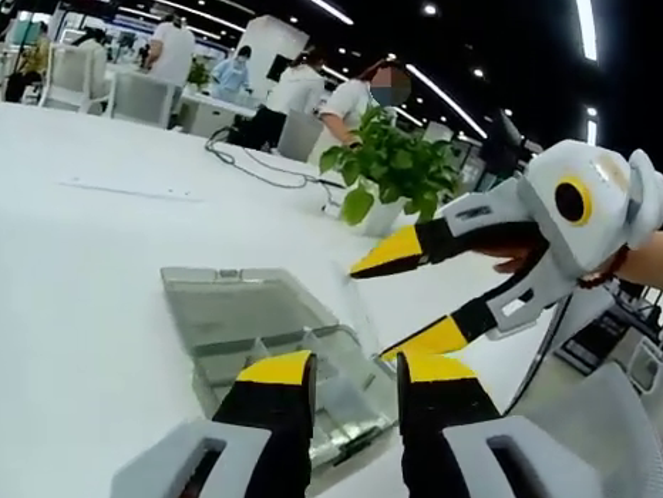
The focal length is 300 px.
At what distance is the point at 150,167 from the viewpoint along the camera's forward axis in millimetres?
560

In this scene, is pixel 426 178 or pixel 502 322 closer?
pixel 502 322

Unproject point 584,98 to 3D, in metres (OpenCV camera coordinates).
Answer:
(3.563, -2.045, 2.701)

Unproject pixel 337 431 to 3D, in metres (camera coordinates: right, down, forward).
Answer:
(0.003, 0.156, 0.221)

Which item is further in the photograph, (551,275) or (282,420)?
(551,275)

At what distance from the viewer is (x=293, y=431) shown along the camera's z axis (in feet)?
0.220

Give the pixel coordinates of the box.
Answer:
(249,315)

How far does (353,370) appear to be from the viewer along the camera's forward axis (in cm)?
28.4

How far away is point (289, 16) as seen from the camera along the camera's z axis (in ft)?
14.474

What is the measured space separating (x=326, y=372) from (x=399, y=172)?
21.38 inches

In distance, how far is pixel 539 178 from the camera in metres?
0.141

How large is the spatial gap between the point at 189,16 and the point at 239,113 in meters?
4.497

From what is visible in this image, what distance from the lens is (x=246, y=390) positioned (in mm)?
80

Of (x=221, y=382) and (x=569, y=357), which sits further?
(x=569, y=357)

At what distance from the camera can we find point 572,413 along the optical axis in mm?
197

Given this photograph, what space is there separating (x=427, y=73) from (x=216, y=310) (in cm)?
584.6

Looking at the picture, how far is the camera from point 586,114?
2.975 m

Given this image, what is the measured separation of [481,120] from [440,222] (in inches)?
247.33
